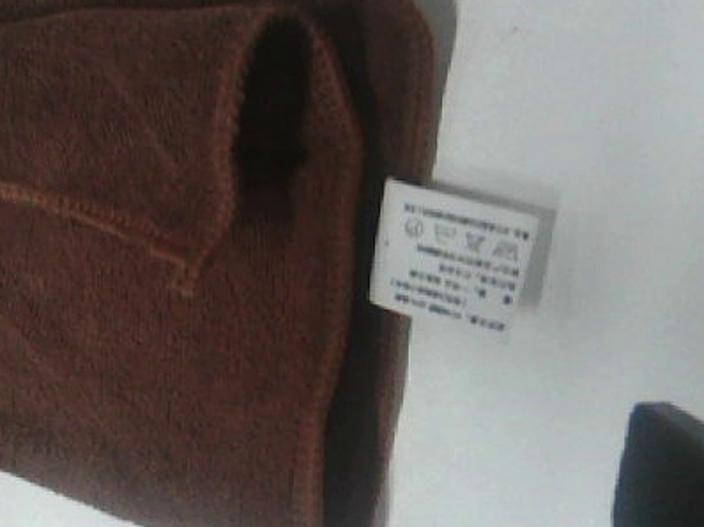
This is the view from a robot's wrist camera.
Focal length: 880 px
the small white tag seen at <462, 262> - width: 2.9 centimeters
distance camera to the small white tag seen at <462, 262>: 17.2 centimeters
